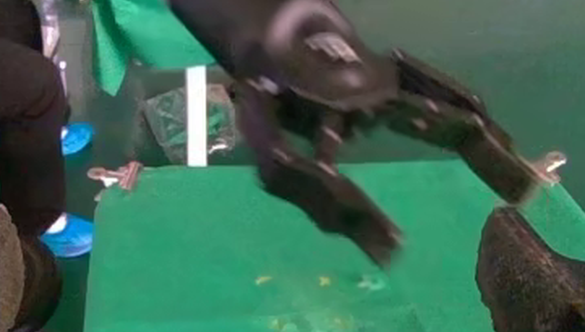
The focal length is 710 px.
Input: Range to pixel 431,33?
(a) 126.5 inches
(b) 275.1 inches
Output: (a) 126.5 inches
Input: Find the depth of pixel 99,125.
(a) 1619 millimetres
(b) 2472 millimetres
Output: (b) 2472 millimetres
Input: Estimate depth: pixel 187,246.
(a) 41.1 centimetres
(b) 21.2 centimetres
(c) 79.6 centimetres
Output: (c) 79.6 centimetres
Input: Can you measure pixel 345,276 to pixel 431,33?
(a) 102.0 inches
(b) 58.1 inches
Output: (a) 102.0 inches
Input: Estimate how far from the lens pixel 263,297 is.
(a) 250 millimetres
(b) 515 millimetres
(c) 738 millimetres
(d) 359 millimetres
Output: (c) 738 millimetres
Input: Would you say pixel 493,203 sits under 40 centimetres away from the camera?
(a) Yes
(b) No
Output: (b) No
